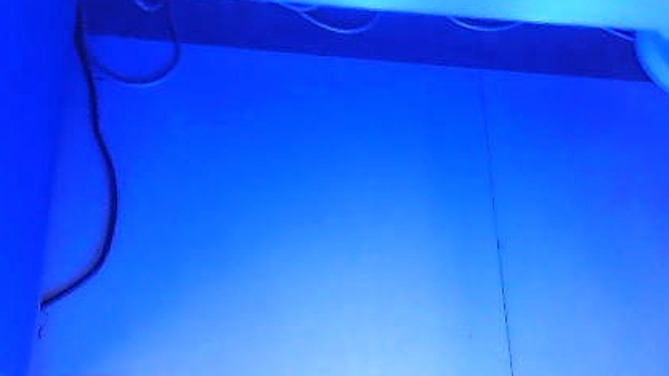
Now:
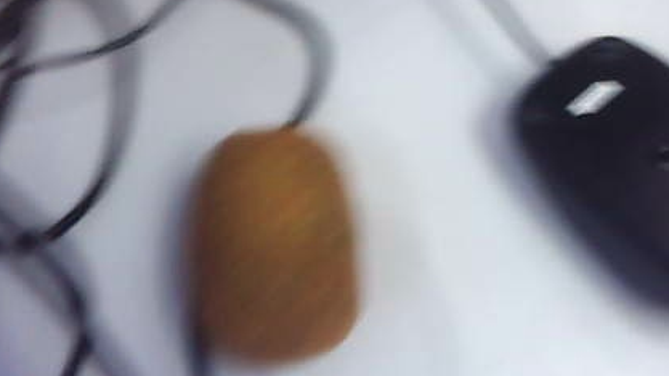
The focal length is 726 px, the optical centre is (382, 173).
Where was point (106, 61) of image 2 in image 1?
out of view
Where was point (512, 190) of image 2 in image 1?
out of view
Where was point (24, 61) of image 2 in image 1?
out of view
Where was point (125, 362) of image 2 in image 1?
out of view
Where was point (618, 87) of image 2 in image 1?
out of view
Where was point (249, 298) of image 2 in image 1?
out of view
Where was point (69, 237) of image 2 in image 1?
out of view
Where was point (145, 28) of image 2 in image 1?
out of view
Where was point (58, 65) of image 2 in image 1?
out of view
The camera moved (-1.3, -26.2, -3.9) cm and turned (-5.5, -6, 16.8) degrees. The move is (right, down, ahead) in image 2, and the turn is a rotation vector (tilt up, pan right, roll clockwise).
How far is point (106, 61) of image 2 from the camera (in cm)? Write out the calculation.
In image 1: out of view, so can't triangulate
Depth ~ 27.0 cm
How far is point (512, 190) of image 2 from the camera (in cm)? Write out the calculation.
In image 1: out of view, so can't triangulate
Depth ~ 25.4 cm
